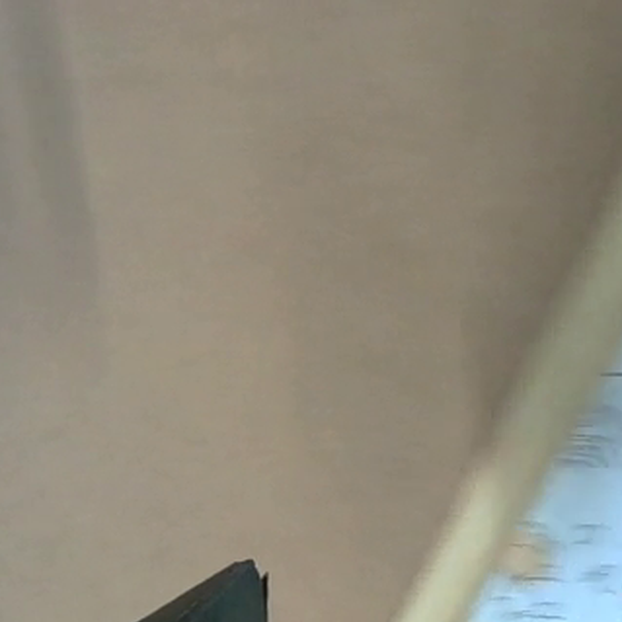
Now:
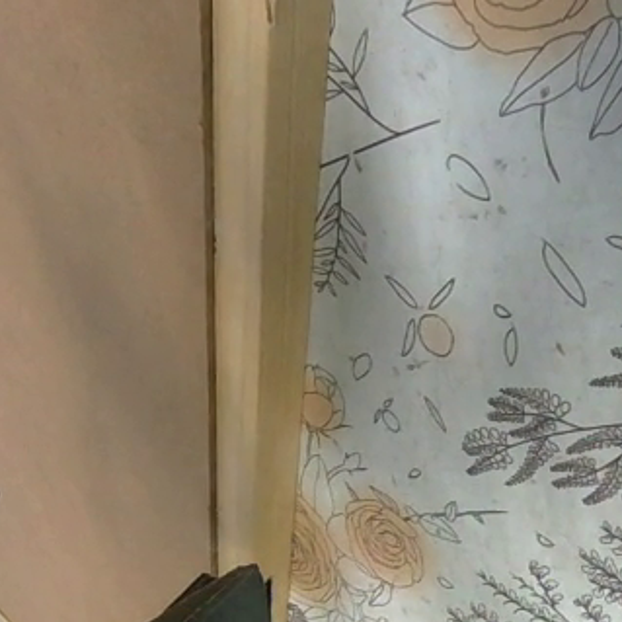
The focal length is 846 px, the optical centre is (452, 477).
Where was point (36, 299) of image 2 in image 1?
[241, 411]
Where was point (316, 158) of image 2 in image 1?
[611, 371]
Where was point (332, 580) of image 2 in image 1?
out of view
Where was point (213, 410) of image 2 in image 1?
[428, 545]
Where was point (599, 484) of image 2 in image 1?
out of view
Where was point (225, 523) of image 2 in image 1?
out of view
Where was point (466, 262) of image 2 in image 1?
out of view
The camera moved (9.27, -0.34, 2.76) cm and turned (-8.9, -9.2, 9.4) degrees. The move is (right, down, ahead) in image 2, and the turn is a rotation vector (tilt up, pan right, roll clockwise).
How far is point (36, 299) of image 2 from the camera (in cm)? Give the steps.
In image 1: (241, 411)
Lens distortion: small
Without the rotation = (241, 411) rotated by (8.9, 9.2, -9.4) degrees = (359, 305)
Shift in x = 359 - 36 = 323 px
Pixels from centre = 359 - 452 = -93 px
Depth = (focal length · move right - pixels from centre · move ahead) / shift = (846 · 9.27 - (-93) · 2.76) / 323 = (7842.42 - (-256.68)) / 323 = 8099.1 / 323 = 25.1 cm
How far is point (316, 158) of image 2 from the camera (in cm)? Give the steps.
In image 1: (611, 371)
Lens distortion: small
Without the rotation = (611, 371) rotated by (8.9, 9.2, -9.4) degrees = (733, 188)
Shift in x = 733 - 316 = 417 px
Pixels from centre = 733 - 452 = 281 px
Depth = (focal length · move right - pixels from centre · move ahead) / shift = (846 · 9.27 - 281 · 2.76) / 417 = (7842.42 - 775.56) / 417 = 7066.86 / 417 = 16.9 cm
